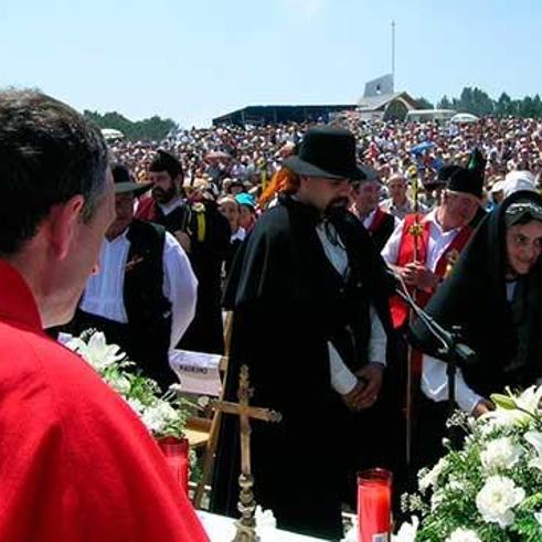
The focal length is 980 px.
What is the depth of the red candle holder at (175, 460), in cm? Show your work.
Edges: (160, 437), (188, 490)
Actual size ≈ 17.3 cm
Size in pixels = √((188 − 160)² + (490 − 437)²) = 60 px
Depth = focal length × actual size / size in pixels = 980 × 17.3 / 60 = 282.6 cm
